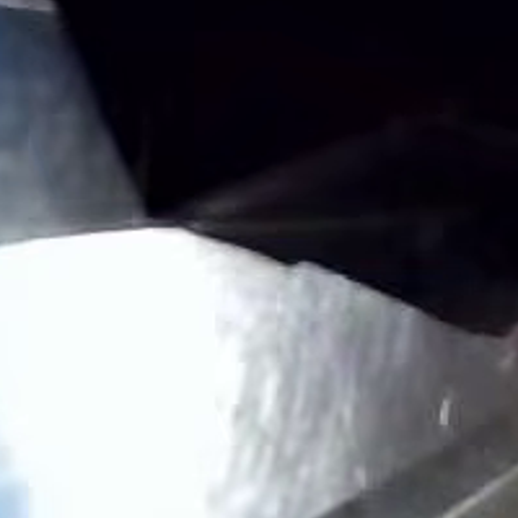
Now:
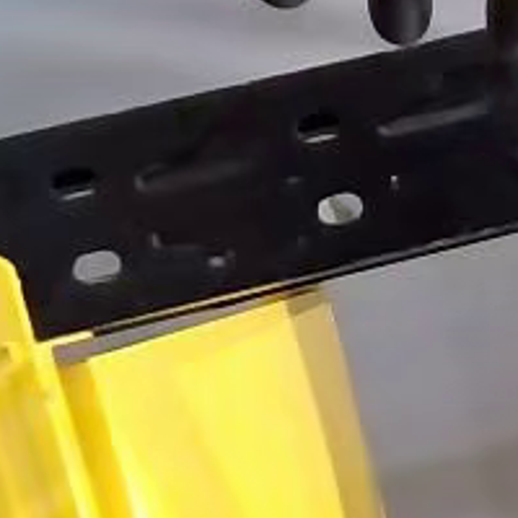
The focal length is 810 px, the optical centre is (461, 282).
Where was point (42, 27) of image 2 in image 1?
out of view
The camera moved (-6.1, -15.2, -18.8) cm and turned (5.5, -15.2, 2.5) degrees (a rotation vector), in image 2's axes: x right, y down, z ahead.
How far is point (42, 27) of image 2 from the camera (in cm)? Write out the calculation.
In image 1: out of view, so can't triangulate
Depth by eye ≈ 79.5 cm
